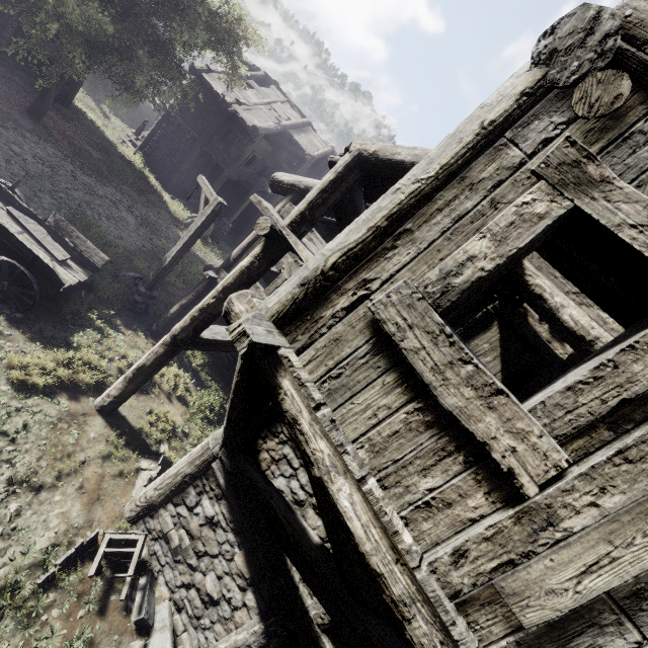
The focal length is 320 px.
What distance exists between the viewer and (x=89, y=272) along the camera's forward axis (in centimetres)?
839

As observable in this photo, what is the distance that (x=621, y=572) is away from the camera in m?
1.49

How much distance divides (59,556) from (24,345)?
405 cm

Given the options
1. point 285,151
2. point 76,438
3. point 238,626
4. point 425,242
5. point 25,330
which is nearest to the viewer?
point 425,242

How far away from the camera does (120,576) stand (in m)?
4.98

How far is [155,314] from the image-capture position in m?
10.7

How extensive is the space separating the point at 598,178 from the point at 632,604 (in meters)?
2.08

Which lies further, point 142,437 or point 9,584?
point 142,437

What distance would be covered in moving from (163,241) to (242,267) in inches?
467

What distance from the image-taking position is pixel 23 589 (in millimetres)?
4113

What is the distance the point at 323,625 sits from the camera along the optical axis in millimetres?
4062

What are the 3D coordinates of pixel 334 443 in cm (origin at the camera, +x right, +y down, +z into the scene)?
(7, 76, 205)

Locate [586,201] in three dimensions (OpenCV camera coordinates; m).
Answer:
(1.41, -0.65, 1.74)

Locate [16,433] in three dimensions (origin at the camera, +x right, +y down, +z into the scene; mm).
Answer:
(-4972, 1777, 5242)

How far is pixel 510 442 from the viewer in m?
1.71

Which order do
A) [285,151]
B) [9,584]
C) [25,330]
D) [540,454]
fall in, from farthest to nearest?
[285,151], [25,330], [9,584], [540,454]

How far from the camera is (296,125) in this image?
71.2 ft

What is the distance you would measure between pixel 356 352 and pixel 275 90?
26.7 meters

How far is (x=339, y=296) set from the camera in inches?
90.8

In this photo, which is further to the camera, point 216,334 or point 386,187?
point 216,334

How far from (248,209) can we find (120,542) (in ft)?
78.2

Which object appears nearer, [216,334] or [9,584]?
[9,584]

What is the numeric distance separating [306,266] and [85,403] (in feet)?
21.8
